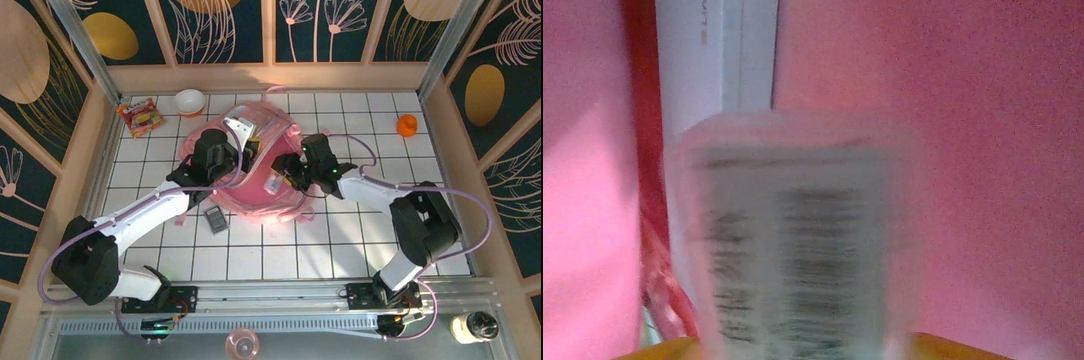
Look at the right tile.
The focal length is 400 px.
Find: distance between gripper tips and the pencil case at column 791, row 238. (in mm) 34
